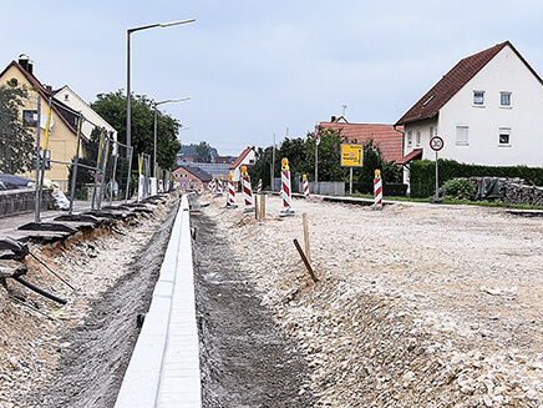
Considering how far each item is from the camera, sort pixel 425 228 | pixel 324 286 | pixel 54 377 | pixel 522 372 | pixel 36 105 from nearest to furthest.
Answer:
pixel 522 372, pixel 54 377, pixel 324 286, pixel 36 105, pixel 425 228

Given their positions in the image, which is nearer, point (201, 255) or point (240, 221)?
point (201, 255)

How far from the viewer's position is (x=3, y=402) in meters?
5.01

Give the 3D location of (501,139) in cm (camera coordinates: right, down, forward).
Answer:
(1435, -405, 4966)

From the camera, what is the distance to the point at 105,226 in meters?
16.5

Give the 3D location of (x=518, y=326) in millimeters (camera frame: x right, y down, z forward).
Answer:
(1664, 823, 5344)

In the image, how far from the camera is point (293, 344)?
260 inches

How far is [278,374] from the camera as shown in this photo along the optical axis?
570 centimetres

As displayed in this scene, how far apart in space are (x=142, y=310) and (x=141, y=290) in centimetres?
151

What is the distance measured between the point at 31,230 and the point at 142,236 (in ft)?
21.6

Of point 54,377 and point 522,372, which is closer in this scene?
point 522,372

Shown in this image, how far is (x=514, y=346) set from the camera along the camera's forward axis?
4.72 metres

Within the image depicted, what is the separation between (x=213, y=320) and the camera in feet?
25.2

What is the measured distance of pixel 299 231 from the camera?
54.0 ft

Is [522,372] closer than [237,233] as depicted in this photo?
Yes

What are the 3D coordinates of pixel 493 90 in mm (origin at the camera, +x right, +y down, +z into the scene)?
(13705, -6993, 49050)

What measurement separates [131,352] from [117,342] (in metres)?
0.70

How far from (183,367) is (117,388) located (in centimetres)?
48

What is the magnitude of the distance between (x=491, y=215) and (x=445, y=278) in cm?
1485

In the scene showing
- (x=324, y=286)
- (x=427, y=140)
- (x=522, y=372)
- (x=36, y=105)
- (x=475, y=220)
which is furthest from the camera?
(x=427, y=140)

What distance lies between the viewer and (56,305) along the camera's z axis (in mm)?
8533

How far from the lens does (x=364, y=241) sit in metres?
13.1

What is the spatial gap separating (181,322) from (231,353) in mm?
534
